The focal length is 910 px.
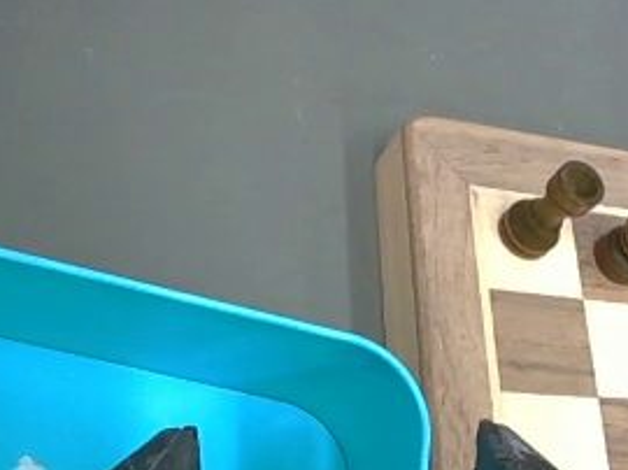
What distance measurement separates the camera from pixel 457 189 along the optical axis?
265 millimetres

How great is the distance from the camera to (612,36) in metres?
0.352

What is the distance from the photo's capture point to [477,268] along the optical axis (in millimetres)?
254

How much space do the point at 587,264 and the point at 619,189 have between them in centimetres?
3.2

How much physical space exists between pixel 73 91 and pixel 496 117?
0.140 metres

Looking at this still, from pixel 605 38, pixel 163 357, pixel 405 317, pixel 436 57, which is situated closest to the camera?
pixel 163 357

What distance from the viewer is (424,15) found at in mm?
326

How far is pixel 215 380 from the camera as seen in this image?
0.235 metres

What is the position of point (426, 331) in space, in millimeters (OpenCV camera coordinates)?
(30, 26, 241)

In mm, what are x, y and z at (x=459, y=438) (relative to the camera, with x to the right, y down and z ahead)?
(37, 52, 229)

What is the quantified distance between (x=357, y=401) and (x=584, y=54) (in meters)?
0.186

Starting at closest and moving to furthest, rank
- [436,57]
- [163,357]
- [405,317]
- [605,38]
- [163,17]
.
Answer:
[163,357] → [405,317] → [163,17] → [436,57] → [605,38]

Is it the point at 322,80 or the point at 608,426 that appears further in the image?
the point at 322,80

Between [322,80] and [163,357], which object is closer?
[163,357]

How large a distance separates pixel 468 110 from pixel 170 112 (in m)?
0.102

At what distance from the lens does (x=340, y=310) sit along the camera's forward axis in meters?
0.264

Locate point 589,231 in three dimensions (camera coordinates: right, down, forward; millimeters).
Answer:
(83, -1, 273)

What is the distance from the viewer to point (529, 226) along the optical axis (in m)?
0.256

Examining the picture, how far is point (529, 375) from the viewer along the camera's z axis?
0.798 feet

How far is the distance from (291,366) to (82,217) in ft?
0.255

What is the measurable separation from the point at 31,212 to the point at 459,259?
0.118m

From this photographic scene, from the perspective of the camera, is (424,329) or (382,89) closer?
(424,329)

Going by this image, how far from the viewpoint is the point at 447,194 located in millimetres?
263
